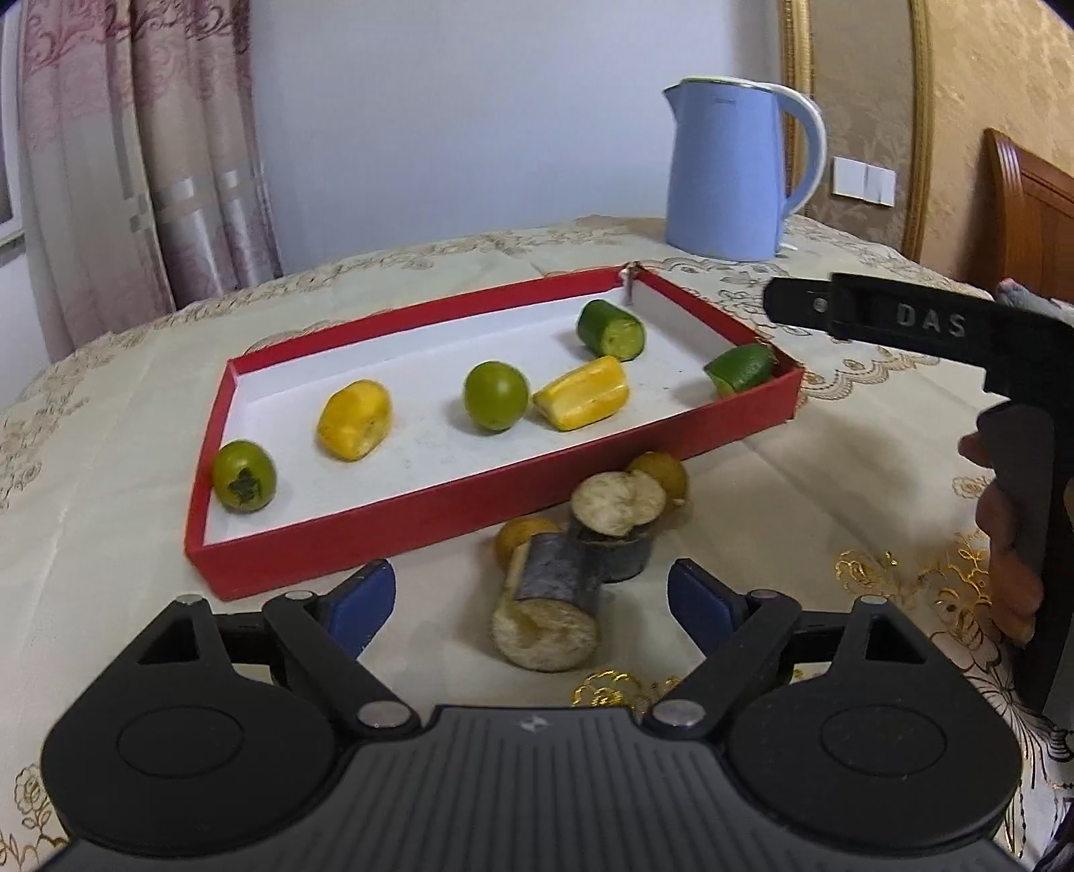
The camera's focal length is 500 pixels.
Exceeds 1.9 centimetres in width: the yellow fruit seen at [356, 416]?
Answer:
yes
Checking: how far is the yellow fruit seen at [356, 416] from the blue kettle seen at [729, 204] in cm? Round it. Just the number.
Answer:
50
How far does the yellow fruit seen at [356, 416] lie from the point of view of this shot in cm? Round it. Just the number.
Answer:
25
From where this photo was taken, how far away is the blue kettle seen at [729, 204] in cm? Round it. Just the number.
Answer:
52
